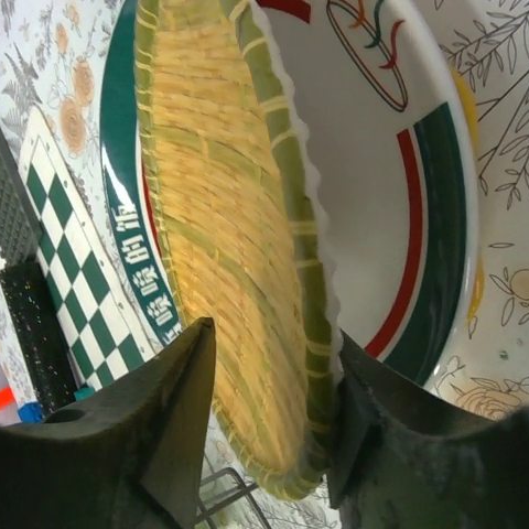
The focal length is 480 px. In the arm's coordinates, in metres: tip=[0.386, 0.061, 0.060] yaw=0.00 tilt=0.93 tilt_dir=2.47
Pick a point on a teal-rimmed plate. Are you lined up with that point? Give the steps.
Teal-rimmed plate: at (126, 237)
Where the gripper would land, going straight down: (345, 291)
Gap right in the image ≈ -0.135 m
Gap up in the image ≈ -0.003 m
Image right, in the arm's axes = (cos(yaw), sin(yaw)) = (cos(0.00), sin(0.00)) = (1.000, 0.000)
Image up, in the arm's axes = (-sin(yaw), cos(yaw)) = (0.000, 1.000)
Move = gap right × image right + gap up × image up = -0.135 × (1.000, 0.000) + (-0.003) × (0.000, 1.000) = (-0.135, -0.003) m
Target = tip + move = (0.386, 0.061) + (-0.135, -0.003) = (0.251, 0.058) m
Length of the move = √((-0.135)² + (-0.003)²) = 0.135 m
Lined up (within 0.02 m)? 0.135 ≥ 0.02, so no
